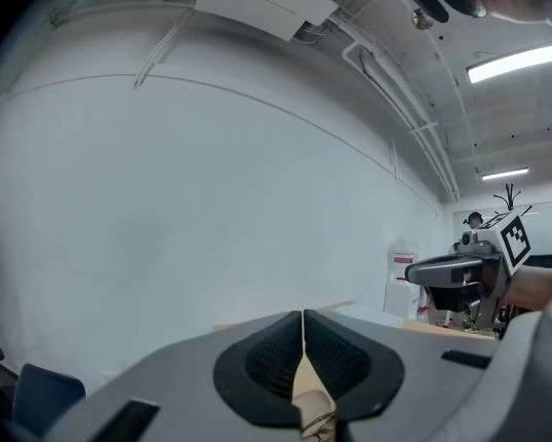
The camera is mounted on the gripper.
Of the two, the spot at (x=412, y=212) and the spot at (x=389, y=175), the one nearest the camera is the spot at (x=389, y=175).
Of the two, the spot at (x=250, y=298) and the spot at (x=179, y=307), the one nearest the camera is the spot at (x=179, y=307).
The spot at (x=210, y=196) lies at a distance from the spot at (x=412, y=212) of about two hundred sixty-five centimetres.
